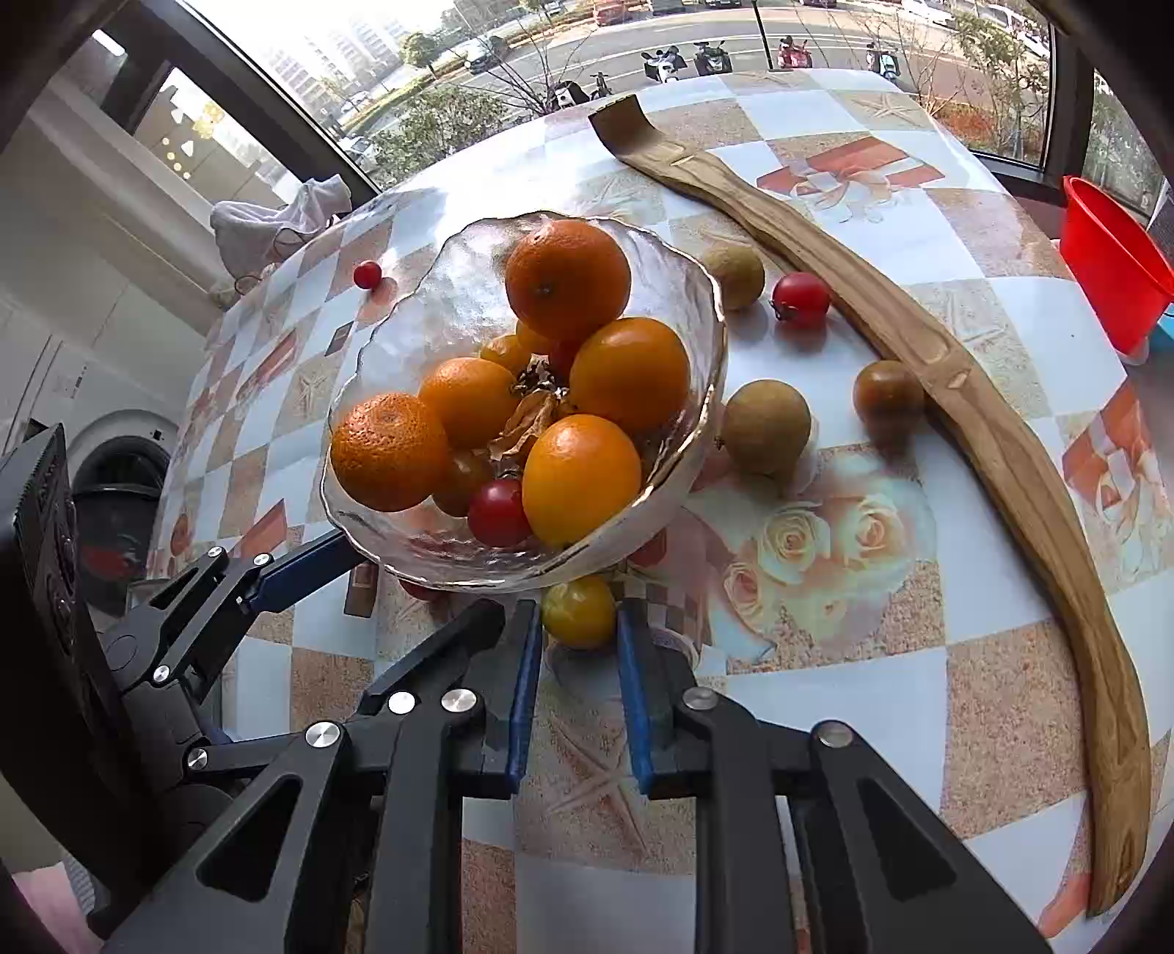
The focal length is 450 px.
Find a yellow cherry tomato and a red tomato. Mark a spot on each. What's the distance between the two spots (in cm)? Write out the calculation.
Yellow cherry tomato: at (580, 607), depth: about 11.5 cm
Red tomato: at (499, 521), depth: about 13.0 cm
Difference in the image plane: about 3.2 cm
Depth difference = 13.0 - 11.5 = 1.5 cm
Straight-line distance = sqrt(difference in the image plane^2 + depth difference^2) = sqrt(3.2^2 + 1.5^2) = 3.5 cm
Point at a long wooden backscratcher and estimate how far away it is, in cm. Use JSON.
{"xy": [907, 326], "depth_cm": 10.7}
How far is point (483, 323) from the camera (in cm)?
16.7
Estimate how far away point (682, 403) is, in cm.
12.1
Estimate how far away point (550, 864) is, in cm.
10.8
